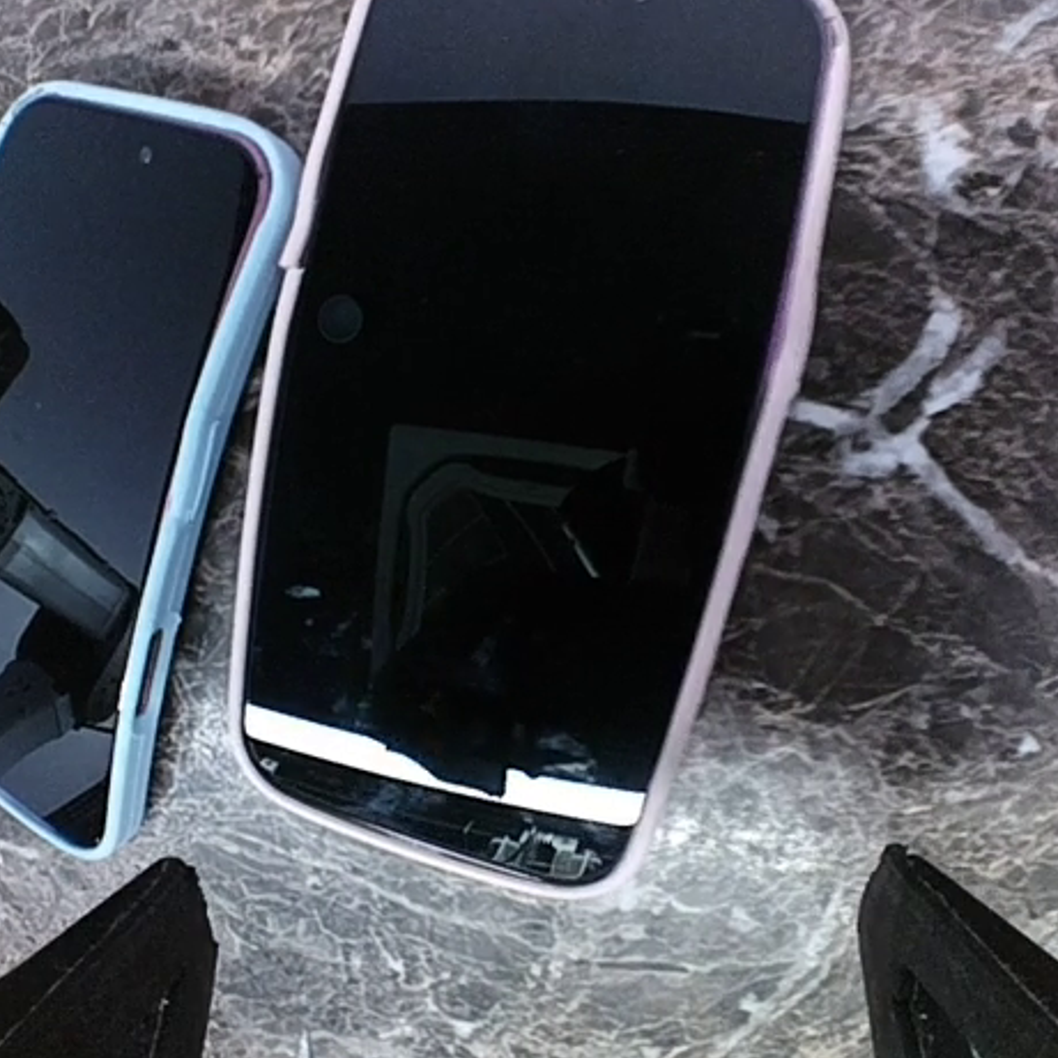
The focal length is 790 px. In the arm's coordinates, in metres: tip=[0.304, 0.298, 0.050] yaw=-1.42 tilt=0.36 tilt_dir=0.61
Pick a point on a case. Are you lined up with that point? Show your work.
Case: at (251, 295)
Going straight down, the gripper lands at: (562, 827)
Error right in the image ≈ -0.049 m
Error up in the image ≈ 0.083 m
Image right, in the arm's axes = (cos(yaw), sin(yaw)) = (cos(-1.42), sin(-1.42)) = (0.150, -0.989)
Image up, in the arm's axes = (-sin(yaw), cos(yaw)) = (0.989, 0.150)
Move = error right · image right + error up · image up = -0.049 · (0.150, -0.989) + 0.083 · (0.989, 0.150) = (0.075, 0.061) m
Target = tip + move = (0.304, 0.298) + (0.075, 0.061) = (0.379, 0.359) m
Length of the move = √(0.075² + 0.061²) = 0.097 m
Lined up (within 0.02 m)? 0.097 ≥ 0.02, so no
